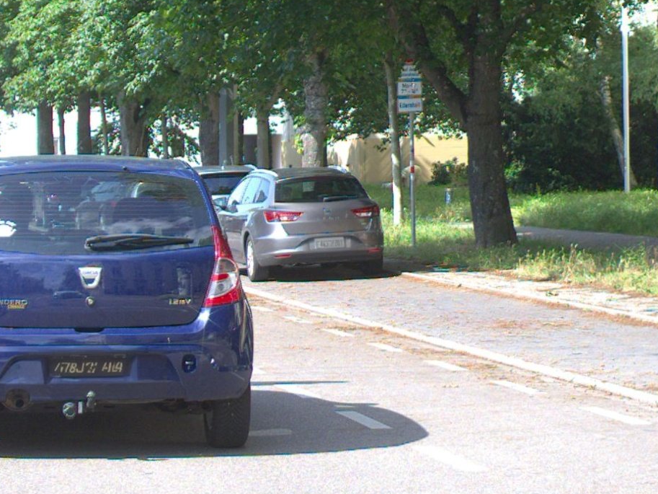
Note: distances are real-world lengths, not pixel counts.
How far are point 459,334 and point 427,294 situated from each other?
598cm

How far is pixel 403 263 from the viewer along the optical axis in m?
33.8

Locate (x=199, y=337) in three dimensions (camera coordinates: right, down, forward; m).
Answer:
(-0.62, 0.42, 11.73)

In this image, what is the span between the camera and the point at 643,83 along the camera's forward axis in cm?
7291

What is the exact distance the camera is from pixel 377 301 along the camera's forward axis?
27.0 m

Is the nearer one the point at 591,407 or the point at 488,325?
the point at 591,407

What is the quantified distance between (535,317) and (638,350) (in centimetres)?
380

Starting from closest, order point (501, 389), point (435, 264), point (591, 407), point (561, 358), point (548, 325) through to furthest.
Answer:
point (591, 407) → point (501, 389) → point (561, 358) → point (548, 325) → point (435, 264)

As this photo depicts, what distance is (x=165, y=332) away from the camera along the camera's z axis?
38.3ft

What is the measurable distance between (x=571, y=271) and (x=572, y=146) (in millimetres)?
45439

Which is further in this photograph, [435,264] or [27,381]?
[435,264]

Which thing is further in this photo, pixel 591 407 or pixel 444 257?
pixel 444 257

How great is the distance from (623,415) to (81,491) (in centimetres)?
460

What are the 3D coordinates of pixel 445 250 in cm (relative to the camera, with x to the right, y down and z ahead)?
(165, 5, 3528)

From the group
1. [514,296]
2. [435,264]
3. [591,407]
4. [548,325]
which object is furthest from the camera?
[435,264]

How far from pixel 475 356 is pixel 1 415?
7965 mm

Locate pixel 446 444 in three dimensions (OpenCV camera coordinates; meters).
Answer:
(0.62, 1.03, 13.00)

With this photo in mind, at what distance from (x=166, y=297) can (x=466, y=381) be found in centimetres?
565

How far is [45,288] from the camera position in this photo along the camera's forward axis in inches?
457

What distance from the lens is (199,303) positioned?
1175cm

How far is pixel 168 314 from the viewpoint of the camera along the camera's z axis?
1171 centimetres

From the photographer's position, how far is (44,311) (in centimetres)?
1159

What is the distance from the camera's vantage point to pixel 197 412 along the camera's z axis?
39.9 ft
